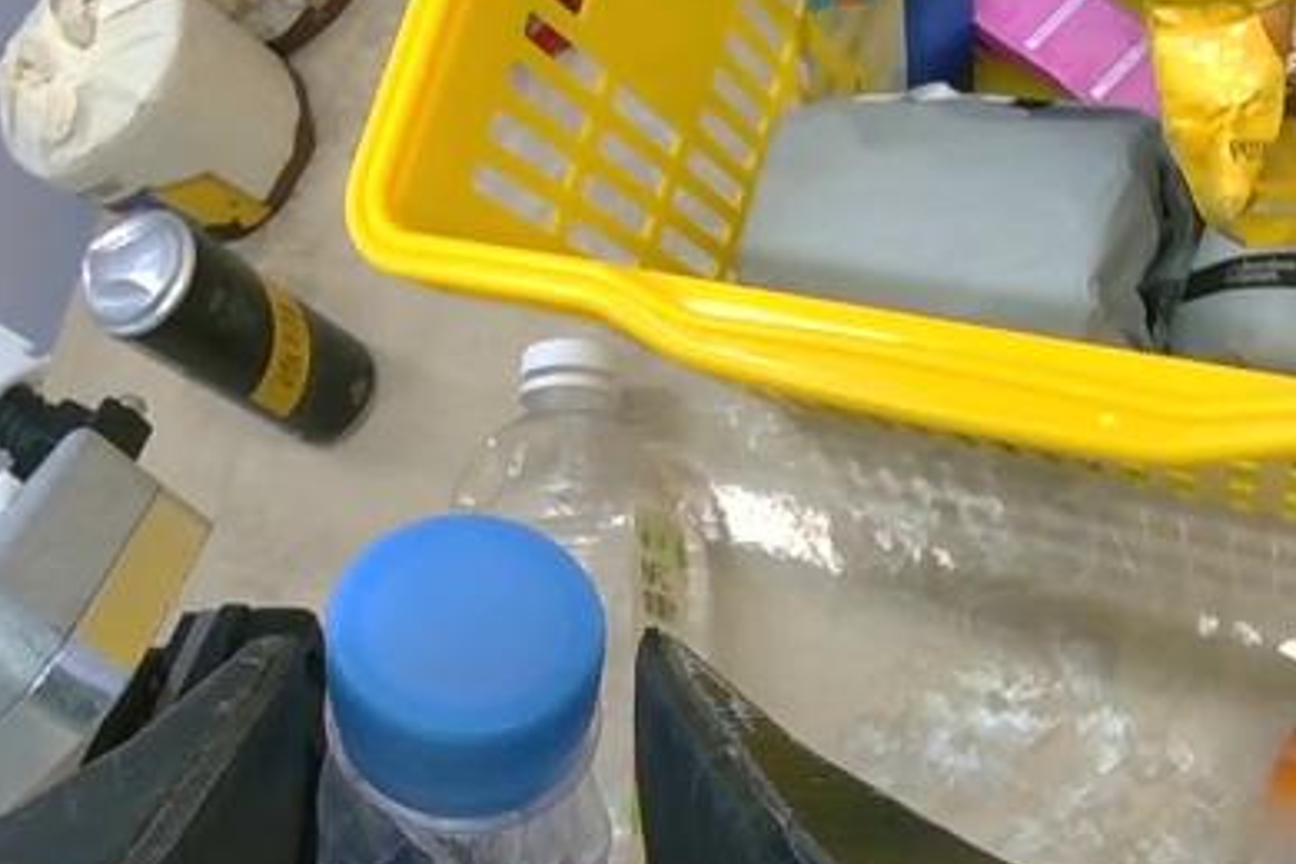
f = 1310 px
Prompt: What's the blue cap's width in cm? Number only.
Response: 3

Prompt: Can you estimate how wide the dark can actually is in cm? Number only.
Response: 5

